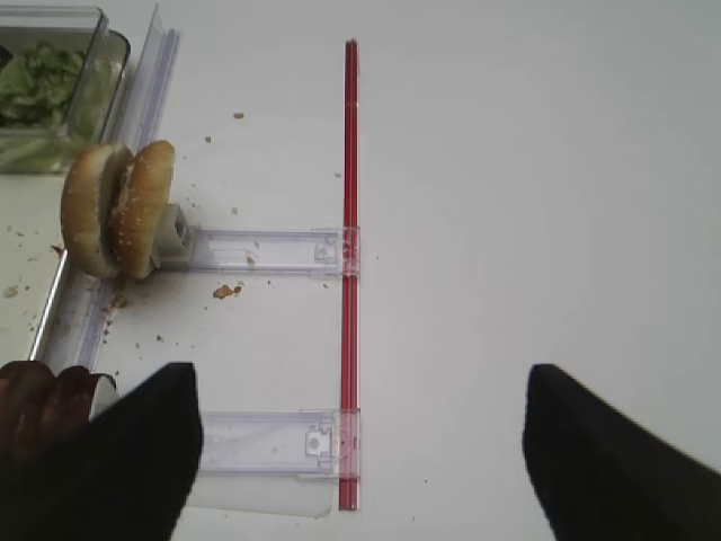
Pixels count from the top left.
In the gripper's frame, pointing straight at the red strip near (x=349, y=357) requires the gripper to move down.
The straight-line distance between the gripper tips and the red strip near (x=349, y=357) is 9.4 inches.
